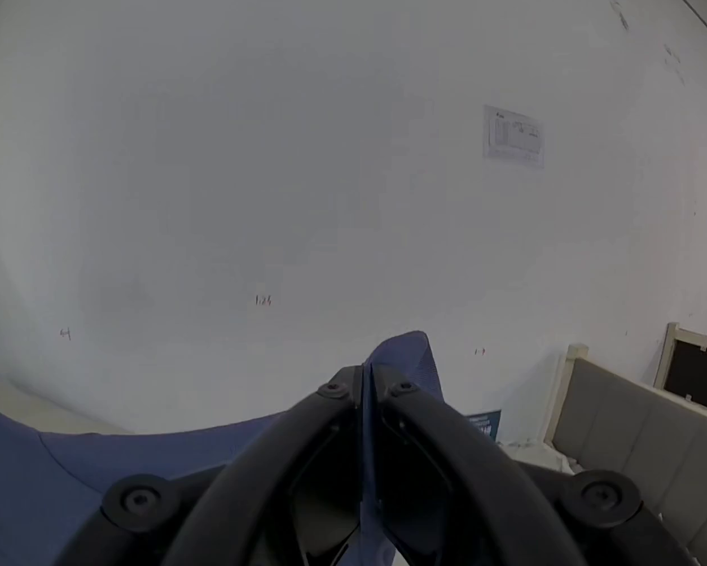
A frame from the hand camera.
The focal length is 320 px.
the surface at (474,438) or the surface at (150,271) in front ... The surface at (474,438)
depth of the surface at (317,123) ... 73.0cm
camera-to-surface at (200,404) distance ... 80.1cm
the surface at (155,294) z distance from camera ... 74.4cm
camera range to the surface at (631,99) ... 84.7cm
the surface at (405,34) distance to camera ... 70.9cm
